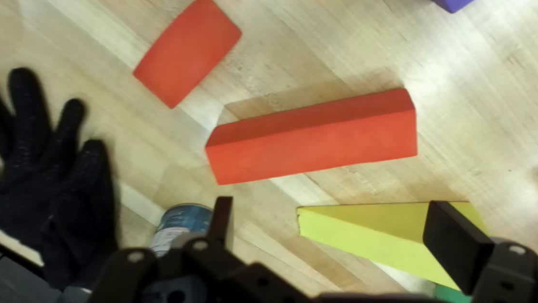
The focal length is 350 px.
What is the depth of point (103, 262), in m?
0.367
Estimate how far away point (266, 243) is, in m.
0.363
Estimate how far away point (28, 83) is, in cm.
28.1
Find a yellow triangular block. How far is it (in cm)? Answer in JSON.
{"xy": [375, 231], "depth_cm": 29.2}
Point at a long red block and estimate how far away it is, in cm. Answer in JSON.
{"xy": [356, 130], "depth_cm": 23.3}
